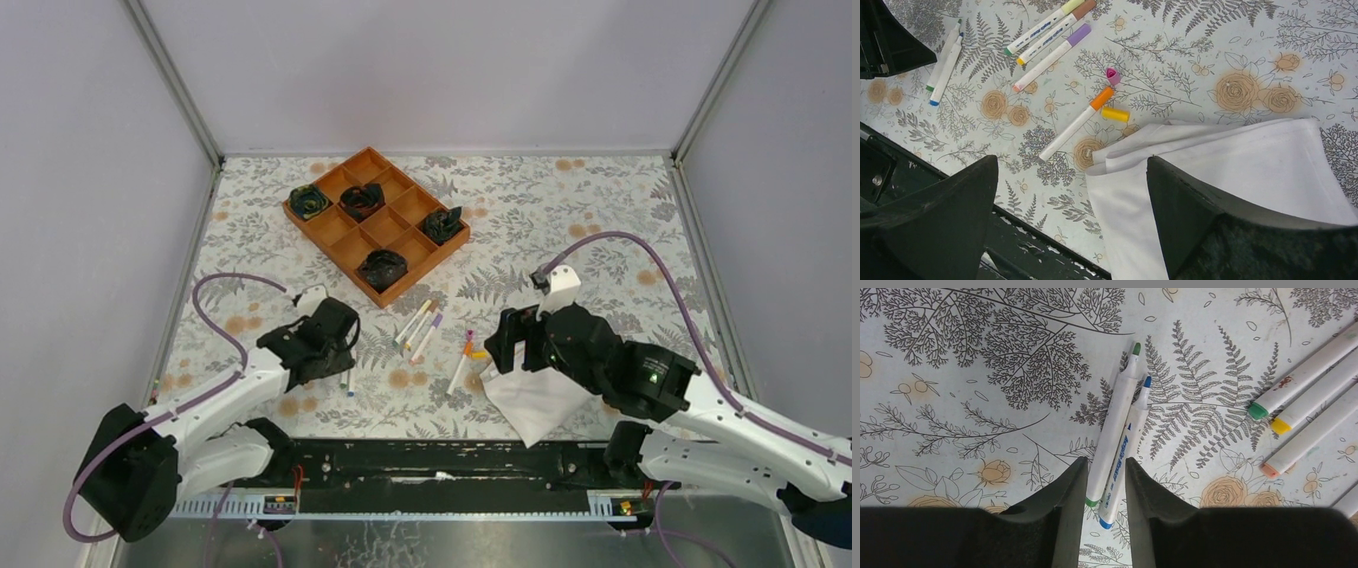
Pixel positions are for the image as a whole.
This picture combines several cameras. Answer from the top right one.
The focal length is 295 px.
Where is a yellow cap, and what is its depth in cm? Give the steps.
Position in the image: (1114, 114)
Edge pixels: (1101, 111), (1129, 117)
Size in pixels = √((1129 - 1101)² + (117 - 111)²) = 29 px
Actual size ≈ 3.2 cm
Depth = focal length · actual size / size in pixels = 295 · 3.2 / 29 = 32.6 cm
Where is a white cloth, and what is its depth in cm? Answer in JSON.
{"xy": [1224, 172], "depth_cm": 27.5}
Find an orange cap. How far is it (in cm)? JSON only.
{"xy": [1100, 99], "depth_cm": 34.0}
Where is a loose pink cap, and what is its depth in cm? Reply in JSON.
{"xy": [1113, 75], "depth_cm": 32.1}
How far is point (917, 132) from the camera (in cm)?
42.5
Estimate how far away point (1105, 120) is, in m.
0.345
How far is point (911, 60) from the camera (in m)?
0.355
